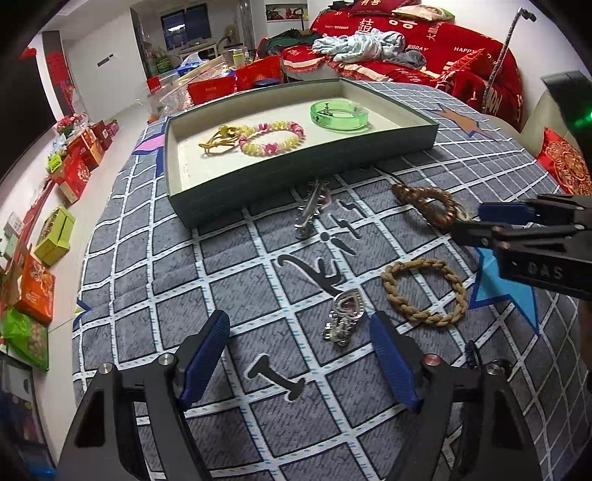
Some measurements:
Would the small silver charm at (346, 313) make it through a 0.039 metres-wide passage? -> Yes.
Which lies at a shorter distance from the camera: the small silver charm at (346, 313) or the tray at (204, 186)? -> The small silver charm.
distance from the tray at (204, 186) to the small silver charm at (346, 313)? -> About 12 centimetres.
